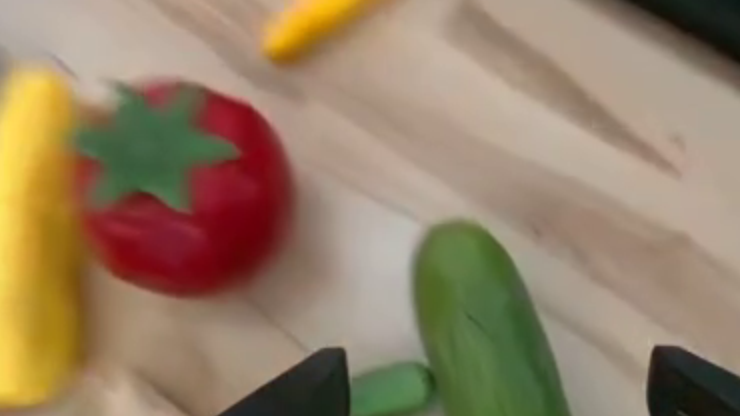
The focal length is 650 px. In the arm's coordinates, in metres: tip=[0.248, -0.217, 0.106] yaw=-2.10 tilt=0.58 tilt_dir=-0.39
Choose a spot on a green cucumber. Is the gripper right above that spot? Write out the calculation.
Green cucumber: pixel (505, 403)
Going straight down, the gripper lands at: (502, 393)
Error right in the picture ≈ 0.000 m
Error up in the picture ≈ -0.002 m
Picture right, in the arm's axes = (cos(yaw), sin(yaw)) = (cos(-2.10), sin(-2.10)) = (-0.505, -0.863)
Picture up, in the arm's axes = (-sin(yaw), cos(yaw)) = (0.863, -0.505)
Move = error right * picture right + error up * picture up = 0.000 * (-0.505, -0.863) + (-0.002) * (0.863, -0.505) = (-0.002, 0.001) m
Target = tip + move = (0.248, -0.217) + (-0.002, 0.001) = (0.246, -0.216) m
Distance to move = sqrt((-0.002)^2 + 0.001^2) = 0.002 m
Lined up (within 0.02 m)? 0.002 < 0.02, so yes
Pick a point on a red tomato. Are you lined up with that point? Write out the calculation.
Red tomato: pixel (183, 205)
Going straight down, the gripper lands at: (502, 393)
Error right in the picture ≈ -0.088 m
Error up in the picture ≈ 0.051 m
Picture right, in the arm's axes = (cos(yaw), sin(yaw)) = (cos(-2.10), sin(-2.10)) = (-0.505, -0.863)
Picture up, in the arm's axes = (-sin(yaw), cos(yaw)) = (0.863, -0.505)
Move = error right * picture right + error up * picture up = -0.088 * (-0.505, -0.863) + 0.051 * (0.863, -0.505) = (0.088, 0.050) m
Target = tip + move = (0.248, -0.217) + (0.088, 0.050) = (0.336, -0.167) m
Distance to move = sqrt(0.088^2 + 0.050^2) = 0.101 m
Lined up (within 0.02 m)? 0.101 >= 0.02, so no
